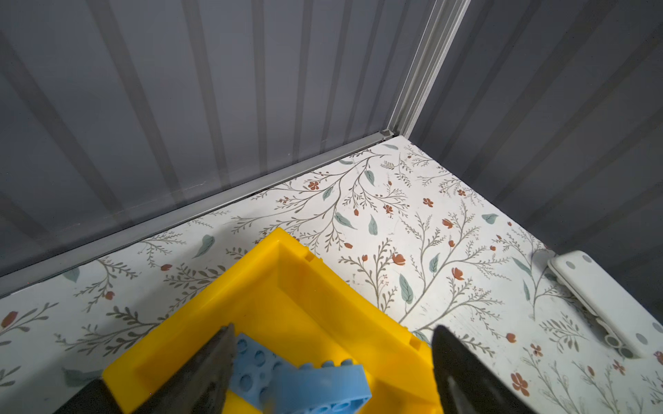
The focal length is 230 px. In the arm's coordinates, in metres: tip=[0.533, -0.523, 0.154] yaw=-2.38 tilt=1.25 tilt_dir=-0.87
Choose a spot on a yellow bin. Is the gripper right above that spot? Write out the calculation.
Yellow bin: pixel (286, 301)
Spot straight below the gripper: (302, 391)
Offset right in the picture ≈ -0.021 m
Offset up in the picture ≈ 0.065 m
Picture right, in the arm's axes = (cos(yaw), sin(yaw)) = (cos(-2.38), sin(-2.38)) = (-0.724, -0.690)
Picture up, in the arm's axes = (-sin(yaw), cos(yaw)) = (0.690, -0.724)
Move = offset right × picture right + offset up × picture up = -0.021 × (-0.724, -0.690) + 0.065 × (0.690, -0.724) = (0.060, -0.033) m
Target = tip + move = (0.533, -0.523) + (0.060, -0.033) = (0.593, -0.556) m
Length of the move = √(0.060² + (-0.033)²) = 0.068 m
Lined up (within 0.02 m)? 0.068 ≥ 0.02, so no
